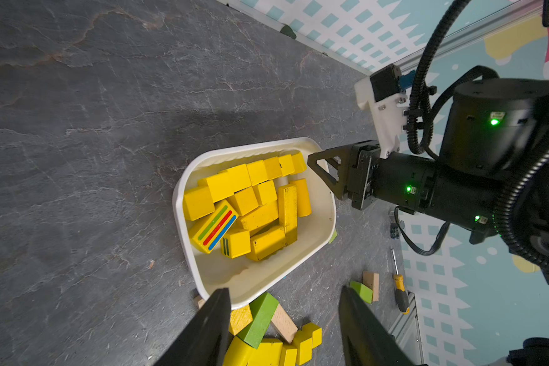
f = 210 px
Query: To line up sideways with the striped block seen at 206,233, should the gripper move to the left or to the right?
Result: left
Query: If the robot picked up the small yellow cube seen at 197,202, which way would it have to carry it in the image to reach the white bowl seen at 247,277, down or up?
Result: down
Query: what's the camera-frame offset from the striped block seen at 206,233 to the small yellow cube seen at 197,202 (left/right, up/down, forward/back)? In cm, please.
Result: left 0.8, up 3.4, back 0.3
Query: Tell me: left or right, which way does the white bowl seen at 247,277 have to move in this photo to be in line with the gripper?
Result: right
